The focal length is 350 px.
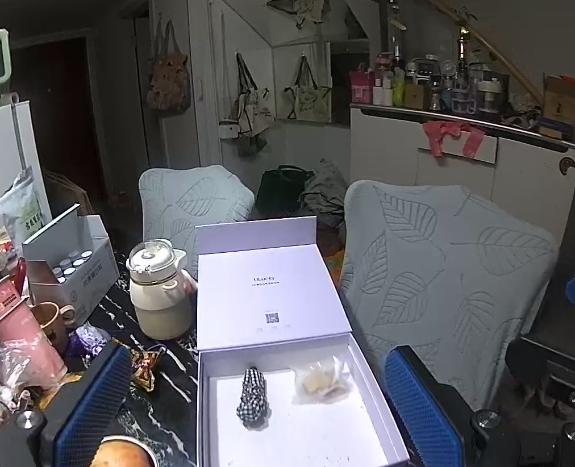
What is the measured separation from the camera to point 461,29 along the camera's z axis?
4.815 feet

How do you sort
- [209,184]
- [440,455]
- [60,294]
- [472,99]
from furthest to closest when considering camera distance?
[472,99] > [209,184] > [60,294] > [440,455]

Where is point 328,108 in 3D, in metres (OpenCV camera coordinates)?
(0.329, -0.975, 2.604)

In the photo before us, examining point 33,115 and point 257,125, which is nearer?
point 257,125

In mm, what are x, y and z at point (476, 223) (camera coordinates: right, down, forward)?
(362, -22, 598)

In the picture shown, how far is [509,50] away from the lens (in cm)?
136.3

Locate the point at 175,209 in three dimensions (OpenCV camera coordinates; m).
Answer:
(-0.278, -0.062, 0.836)

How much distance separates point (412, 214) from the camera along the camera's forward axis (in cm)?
66.5

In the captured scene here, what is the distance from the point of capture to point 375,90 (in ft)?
5.363

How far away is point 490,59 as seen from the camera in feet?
4.675

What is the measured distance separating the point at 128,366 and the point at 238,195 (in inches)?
23.31

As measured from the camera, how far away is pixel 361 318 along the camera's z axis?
701mm

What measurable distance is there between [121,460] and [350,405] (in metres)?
0.298

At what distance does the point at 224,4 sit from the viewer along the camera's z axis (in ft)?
5.829

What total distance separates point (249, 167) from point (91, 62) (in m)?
2.434

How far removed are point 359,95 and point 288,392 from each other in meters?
1.598

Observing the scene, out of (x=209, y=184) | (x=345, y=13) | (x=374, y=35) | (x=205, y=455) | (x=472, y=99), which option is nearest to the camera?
(x=205, y=455)

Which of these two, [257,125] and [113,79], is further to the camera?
[113,79]

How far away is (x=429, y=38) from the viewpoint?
1620 millimetres

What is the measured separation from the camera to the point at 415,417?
0.087m

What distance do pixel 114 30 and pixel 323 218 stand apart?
2.712 m

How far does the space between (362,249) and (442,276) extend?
175mm

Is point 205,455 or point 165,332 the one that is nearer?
point 205,455
